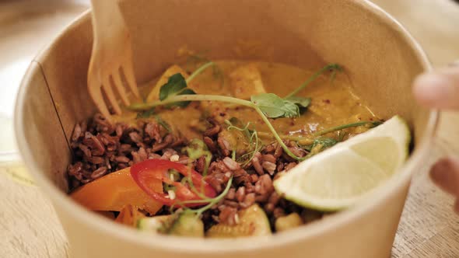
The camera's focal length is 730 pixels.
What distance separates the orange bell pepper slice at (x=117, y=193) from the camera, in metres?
0.253 m

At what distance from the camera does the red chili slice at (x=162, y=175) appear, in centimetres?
25.3 cm

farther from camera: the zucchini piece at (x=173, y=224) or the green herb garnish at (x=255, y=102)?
The green herb garnish

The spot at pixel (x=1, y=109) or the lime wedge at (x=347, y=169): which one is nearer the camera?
The lime wedge at (x=347, y=169)

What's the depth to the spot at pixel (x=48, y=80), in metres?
0.257 m

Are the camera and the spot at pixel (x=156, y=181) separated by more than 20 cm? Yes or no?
Yes

